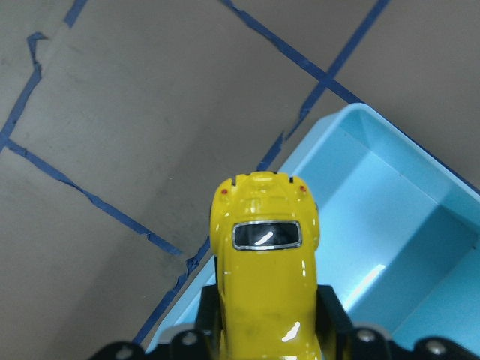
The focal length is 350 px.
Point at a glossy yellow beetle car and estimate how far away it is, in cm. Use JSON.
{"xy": [264, 217], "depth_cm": 14.2}
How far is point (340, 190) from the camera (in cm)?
36.4
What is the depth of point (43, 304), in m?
0.396
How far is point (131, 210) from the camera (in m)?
0.373
